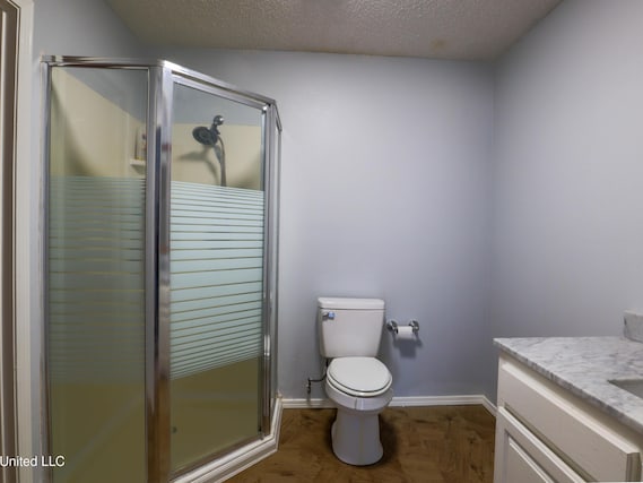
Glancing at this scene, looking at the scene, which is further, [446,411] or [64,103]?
[446,411]

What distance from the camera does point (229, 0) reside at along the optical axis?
1492mm

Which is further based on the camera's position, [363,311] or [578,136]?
[363,311]

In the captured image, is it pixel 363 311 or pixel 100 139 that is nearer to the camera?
pixel 100 139

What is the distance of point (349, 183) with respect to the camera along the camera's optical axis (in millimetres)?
1922

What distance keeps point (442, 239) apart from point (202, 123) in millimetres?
1617

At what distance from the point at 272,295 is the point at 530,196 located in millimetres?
1591

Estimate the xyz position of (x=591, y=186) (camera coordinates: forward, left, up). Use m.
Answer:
(1.22, -1.19, 0.24)

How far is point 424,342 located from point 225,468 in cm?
137

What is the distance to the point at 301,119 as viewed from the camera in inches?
75.0

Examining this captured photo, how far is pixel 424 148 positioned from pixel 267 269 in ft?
4.35

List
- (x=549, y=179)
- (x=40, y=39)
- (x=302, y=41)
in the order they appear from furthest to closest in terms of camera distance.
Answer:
(x=302, y=41)
(x=549, y=179)
(x=40, y=39)

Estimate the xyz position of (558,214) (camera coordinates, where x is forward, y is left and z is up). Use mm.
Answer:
(1385, -1189, 136)

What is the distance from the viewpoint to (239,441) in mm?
1485

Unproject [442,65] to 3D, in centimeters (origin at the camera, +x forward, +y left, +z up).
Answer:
(191, -83, 120)

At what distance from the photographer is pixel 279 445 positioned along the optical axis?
160 cm

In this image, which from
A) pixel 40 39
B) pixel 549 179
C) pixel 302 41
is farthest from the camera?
pixel 302 41

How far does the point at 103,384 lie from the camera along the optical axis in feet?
4.28

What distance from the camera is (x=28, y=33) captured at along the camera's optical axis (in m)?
1.07

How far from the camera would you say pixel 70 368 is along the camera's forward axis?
1.28 m

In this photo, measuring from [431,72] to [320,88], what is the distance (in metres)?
0.76

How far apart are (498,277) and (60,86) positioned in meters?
2.54

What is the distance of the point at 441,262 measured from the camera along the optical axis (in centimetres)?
194
